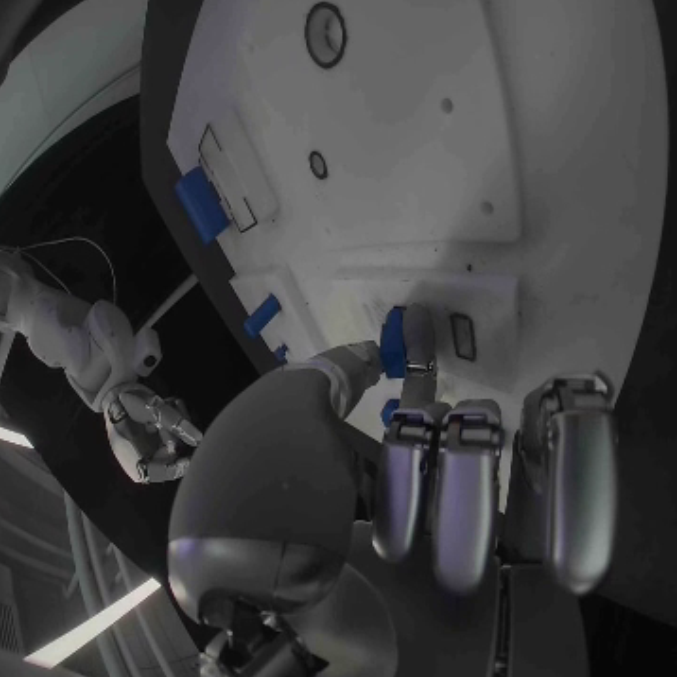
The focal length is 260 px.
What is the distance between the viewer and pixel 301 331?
0.261m

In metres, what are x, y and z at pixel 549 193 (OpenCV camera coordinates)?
(0.068, -0.041, 0.063)

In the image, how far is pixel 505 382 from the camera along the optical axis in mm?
111

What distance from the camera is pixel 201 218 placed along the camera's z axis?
232 millimetres

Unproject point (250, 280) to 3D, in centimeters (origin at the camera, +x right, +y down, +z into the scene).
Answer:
(-9.8, -5.2, 28.0)

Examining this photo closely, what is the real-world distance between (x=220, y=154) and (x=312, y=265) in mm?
96

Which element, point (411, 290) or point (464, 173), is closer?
point (464, 173)

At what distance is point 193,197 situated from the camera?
22.2 cm

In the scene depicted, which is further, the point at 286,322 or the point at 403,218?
the point at 286,322

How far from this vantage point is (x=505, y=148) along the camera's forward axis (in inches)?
2.40

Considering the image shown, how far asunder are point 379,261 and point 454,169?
71mm

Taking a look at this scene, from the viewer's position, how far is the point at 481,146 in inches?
2.61

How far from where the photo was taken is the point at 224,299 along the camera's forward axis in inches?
21.25

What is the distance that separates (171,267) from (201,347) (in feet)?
1.361

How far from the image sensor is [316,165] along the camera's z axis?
4.86 inches

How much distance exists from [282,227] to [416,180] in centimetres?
13.2

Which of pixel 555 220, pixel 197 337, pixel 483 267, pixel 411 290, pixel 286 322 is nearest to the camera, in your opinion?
pixel 555 220

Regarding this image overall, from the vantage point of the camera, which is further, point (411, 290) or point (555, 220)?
point (411, 290)

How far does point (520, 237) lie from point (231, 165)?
6.91 inches

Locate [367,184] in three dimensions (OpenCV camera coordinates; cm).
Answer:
(1.2, -5.6, 10.9)

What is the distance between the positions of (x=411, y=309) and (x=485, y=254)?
0.142 ft

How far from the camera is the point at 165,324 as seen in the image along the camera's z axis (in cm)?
133.7

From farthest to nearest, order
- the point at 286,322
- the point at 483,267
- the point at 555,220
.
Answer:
the point at 286,322, the point at 483,267, the point at 555,220
